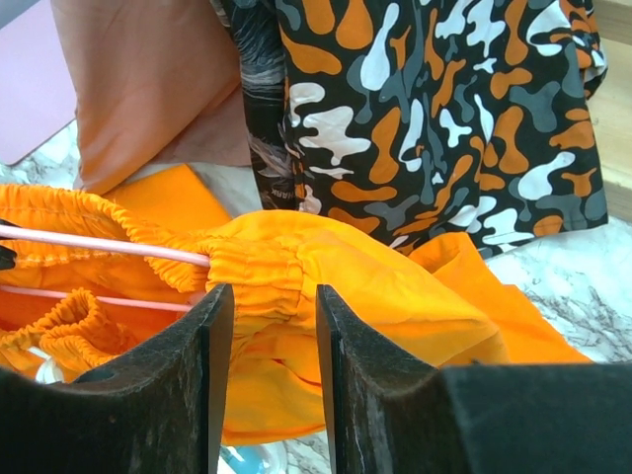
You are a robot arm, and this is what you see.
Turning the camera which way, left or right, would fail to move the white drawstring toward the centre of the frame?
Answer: Right
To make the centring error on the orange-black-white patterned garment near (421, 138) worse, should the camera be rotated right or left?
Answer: Left
